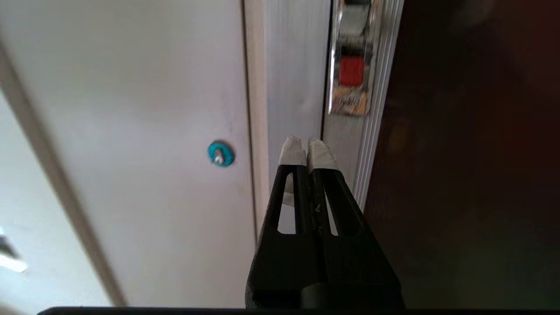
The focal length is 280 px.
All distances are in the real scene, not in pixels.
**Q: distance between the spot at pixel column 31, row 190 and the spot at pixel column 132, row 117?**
Looks like 45.0 cm.

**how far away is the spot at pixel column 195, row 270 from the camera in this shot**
71.1 cm from the camera.

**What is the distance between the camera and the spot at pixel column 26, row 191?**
Around 74.6 cm.

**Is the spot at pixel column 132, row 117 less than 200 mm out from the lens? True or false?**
False

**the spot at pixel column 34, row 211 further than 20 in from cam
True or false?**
True

